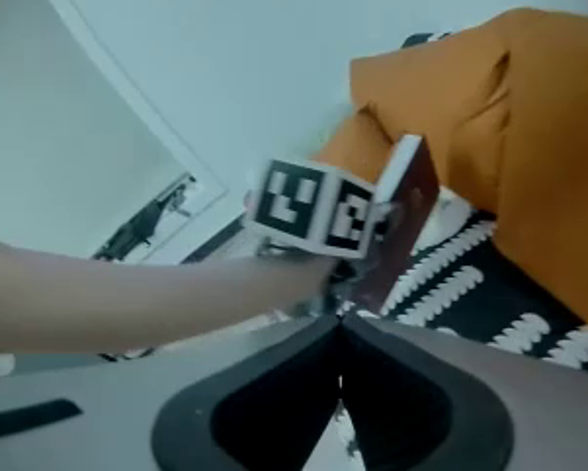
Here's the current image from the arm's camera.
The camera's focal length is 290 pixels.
Input: So how far away from us is pixel x=487, y=81 in this picture, in cm? Answer in a sentence.
Output: The depth of pixel x=487, y=81 is 32.9 cm.
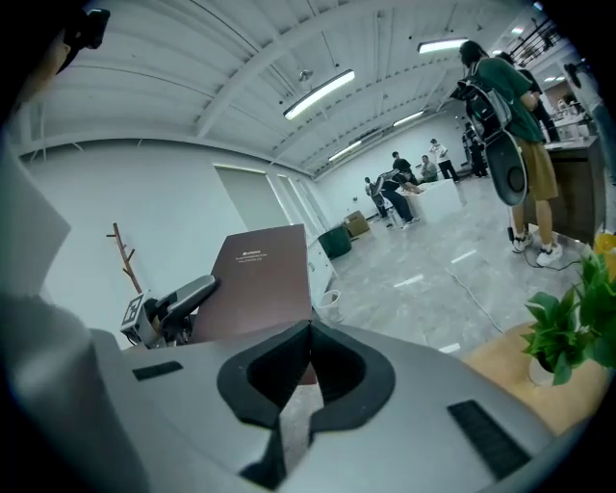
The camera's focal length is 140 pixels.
Input: So how far away from us is pixel x=388, y=275 in this picture, in cm? Answer in a sentence.
Output: The depth of pixel x=388, y=275 is 161.4 cm.
